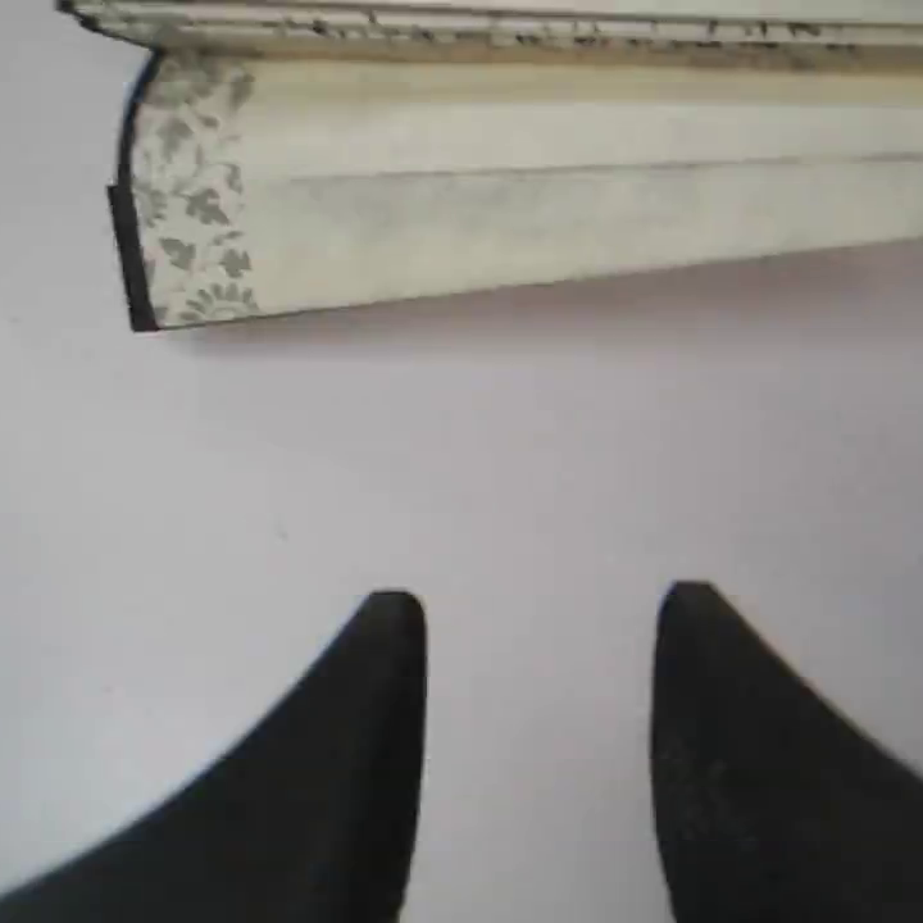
Operator: distance left right from fingers to the fan @ (612,194)?
Robot: 0.6 in right.
Operator: I need the approach-axis distance from the fingertips to the fan @ (612,194).
Robot: 4.1 in.
Operator: In the wrist camera's image, what's the vertical gap between the fan @ (612,194) and the gripper's pointing direction?
Robot: 1.3 in up.
